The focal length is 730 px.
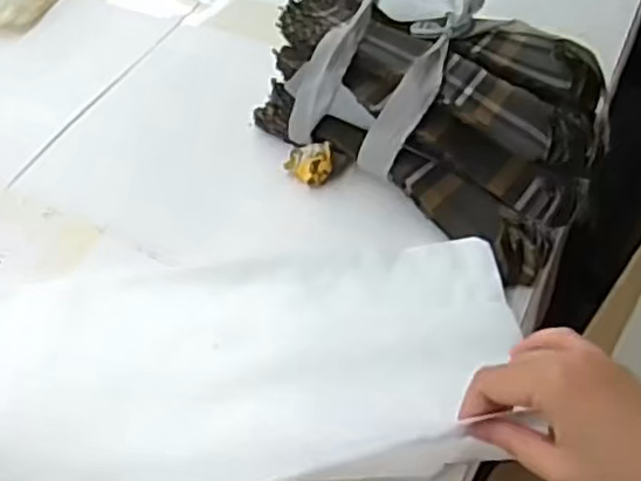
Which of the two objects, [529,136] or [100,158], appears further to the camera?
[100,158]

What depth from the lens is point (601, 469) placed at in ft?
1.232

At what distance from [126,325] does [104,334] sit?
1.8cm

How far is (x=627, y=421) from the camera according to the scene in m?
0.376

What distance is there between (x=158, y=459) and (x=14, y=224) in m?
0.269

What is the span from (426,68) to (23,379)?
15.53 inches

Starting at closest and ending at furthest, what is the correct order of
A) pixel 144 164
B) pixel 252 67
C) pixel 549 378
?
pixel 549 378, pixel 144 164, pixel 252 67

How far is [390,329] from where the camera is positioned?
21.08 inches

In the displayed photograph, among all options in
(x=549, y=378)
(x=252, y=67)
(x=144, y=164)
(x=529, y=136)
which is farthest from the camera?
(x=252, y=67)

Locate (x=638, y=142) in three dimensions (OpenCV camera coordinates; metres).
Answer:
(0.470, -0.151, 1.141)

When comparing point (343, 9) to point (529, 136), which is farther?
point (343, 9)

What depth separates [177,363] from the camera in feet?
1.751

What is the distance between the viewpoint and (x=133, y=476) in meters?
0.462

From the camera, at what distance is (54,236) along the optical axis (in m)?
0.612

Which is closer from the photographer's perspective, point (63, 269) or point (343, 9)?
point (63, 269)

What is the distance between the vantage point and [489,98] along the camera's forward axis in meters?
0.594

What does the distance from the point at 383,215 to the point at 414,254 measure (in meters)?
0.048

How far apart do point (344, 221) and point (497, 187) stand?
124 mm

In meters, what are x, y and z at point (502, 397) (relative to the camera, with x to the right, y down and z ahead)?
(0.095, 0.082, 0.413)

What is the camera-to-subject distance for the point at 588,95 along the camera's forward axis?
0.642 meters

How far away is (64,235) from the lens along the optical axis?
0.613 meters

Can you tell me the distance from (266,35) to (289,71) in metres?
0.175

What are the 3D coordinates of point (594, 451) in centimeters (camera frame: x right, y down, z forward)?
(12.9, 9.8, 37.7)
